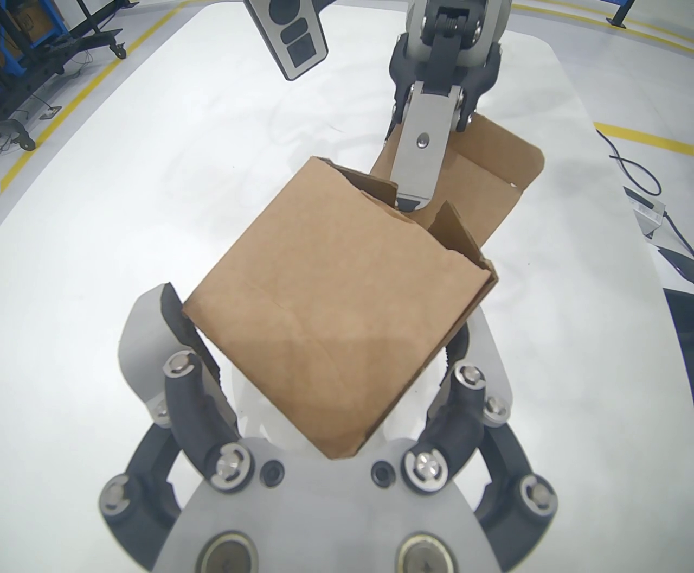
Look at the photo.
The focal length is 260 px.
depth order the carton at (325, 262) vs the point at (578, 485) - farther ... The point at (578, 485)
measured depth of the point at (462, 56) ... 10.5 cm
the point at (578, 485) → the carton at (325, 262) length ... 19.4 cm
depth reading for the point at (559, 299) ... 18.7 cm
